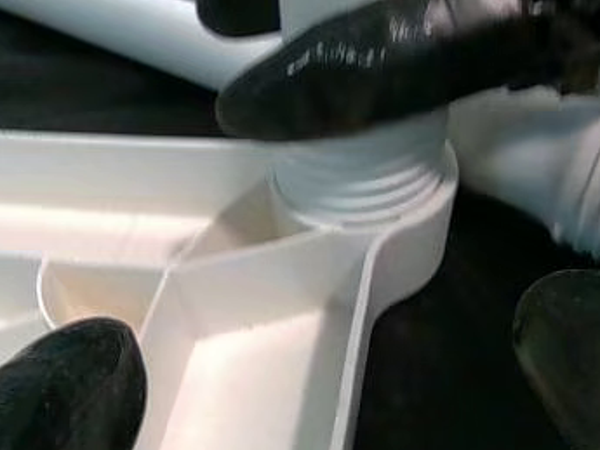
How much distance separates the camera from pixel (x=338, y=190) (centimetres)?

19.4 cm

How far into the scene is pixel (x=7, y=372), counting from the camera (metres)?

0.076 m

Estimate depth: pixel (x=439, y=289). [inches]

8.5 in

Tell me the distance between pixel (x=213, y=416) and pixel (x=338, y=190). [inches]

2.8 in

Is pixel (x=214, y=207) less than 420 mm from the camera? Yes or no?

yes

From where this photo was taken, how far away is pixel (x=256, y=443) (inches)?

7.1 in

